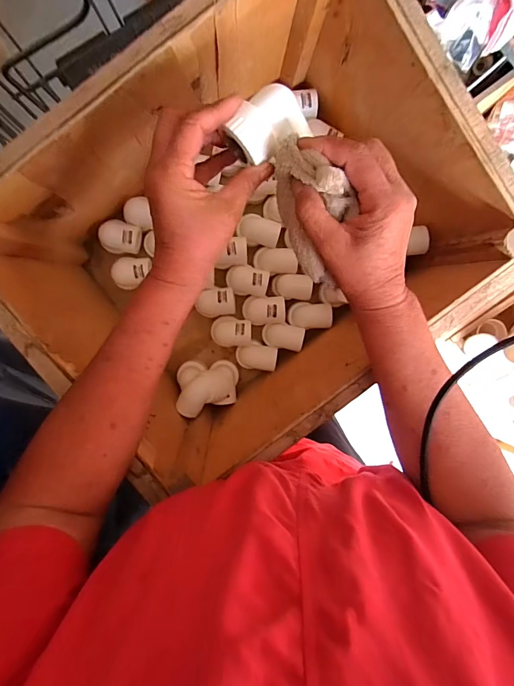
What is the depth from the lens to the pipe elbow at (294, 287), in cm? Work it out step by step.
Edges: (271, 285), (313, 288)
Real size parallel to the image plane ≈ 5.8 cm
Size in pixels = √((313 − 271)² + (288 − 285)²) = 42 px
Focal length ≈ 380 px
Depth = focal length × real size ÷ size in pixels = 380 × 5.8 ÷ 42 = 52.5 cm
